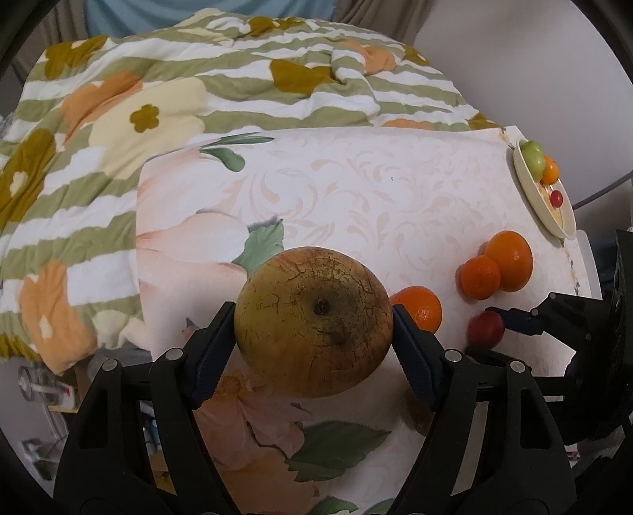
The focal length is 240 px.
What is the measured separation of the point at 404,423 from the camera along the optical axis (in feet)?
0.416

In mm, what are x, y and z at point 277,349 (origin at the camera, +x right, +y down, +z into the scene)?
(-13, 38, 81)

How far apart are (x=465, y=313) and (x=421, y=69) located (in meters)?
0.972

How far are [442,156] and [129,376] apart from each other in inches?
12.30

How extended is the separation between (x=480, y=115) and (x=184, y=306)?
941 mm

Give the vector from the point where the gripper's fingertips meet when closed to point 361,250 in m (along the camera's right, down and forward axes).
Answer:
(0.033, -0.029, 0.039)

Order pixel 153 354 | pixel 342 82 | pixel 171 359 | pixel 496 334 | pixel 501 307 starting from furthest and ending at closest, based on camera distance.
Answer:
pixel 342 82, pixel 501 307, pixel 496 334, pixel 153 354, pixel 171 359

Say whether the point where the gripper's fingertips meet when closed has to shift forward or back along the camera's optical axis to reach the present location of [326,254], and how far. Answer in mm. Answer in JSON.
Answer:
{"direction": "back", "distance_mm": 25}

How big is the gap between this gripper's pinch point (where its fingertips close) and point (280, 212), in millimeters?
71

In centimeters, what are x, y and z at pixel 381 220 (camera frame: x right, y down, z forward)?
(5.1, -1.7, 18.2)

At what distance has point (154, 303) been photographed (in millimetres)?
124

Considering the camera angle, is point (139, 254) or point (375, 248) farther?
point (375, 248)

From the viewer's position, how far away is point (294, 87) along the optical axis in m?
0.480

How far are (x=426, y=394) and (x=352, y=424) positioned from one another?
88 millimetres

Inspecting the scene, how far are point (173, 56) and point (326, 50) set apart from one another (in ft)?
1.483

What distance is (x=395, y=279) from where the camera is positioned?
0.167 metres

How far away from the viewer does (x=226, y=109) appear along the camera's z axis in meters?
0.433

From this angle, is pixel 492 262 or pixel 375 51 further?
pixel 375 51

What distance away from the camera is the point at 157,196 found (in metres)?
0.150

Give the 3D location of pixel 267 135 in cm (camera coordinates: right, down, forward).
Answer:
(-4.1, -9.5, 19.9)

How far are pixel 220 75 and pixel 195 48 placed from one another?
0.187 m

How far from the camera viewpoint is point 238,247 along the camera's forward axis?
15.2cm

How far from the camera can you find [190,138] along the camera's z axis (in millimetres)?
392

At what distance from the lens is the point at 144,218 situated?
5.53 inches

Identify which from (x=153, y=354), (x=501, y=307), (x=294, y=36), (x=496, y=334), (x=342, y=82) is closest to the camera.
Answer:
(x=153, y=354)

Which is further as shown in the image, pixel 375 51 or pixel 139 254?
pixel 375 51

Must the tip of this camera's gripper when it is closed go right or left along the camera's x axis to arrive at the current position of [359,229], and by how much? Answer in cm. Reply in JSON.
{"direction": "right", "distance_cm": 3.3}
